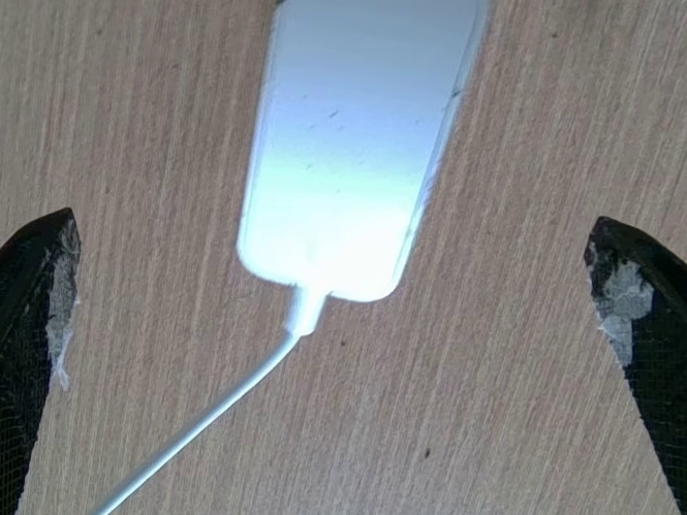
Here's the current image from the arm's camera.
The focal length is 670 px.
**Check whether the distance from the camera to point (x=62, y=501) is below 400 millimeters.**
Yes

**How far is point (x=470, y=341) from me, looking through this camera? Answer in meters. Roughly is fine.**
0.17 meters

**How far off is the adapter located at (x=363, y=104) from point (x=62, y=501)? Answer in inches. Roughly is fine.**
6 inches

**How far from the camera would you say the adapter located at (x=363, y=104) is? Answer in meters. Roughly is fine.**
0.10 meters

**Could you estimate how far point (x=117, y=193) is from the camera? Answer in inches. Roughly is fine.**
7 inches

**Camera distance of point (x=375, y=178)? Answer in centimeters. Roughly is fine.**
11 centimeters

